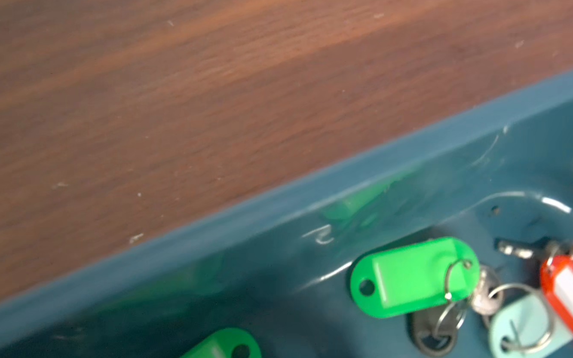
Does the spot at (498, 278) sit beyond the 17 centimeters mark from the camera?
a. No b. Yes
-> a. No
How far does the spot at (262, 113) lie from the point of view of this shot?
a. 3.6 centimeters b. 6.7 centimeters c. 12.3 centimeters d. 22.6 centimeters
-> c. 12.3 centimeters
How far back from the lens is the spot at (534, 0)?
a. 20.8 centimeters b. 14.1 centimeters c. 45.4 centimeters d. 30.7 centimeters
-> b. 14.1 centimeters
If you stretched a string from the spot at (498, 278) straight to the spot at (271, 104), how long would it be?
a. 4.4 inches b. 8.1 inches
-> a. 4.4 inches
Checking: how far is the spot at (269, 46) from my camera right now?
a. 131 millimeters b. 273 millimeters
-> a. 131 millimeters
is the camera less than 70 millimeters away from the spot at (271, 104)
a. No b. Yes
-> a. No
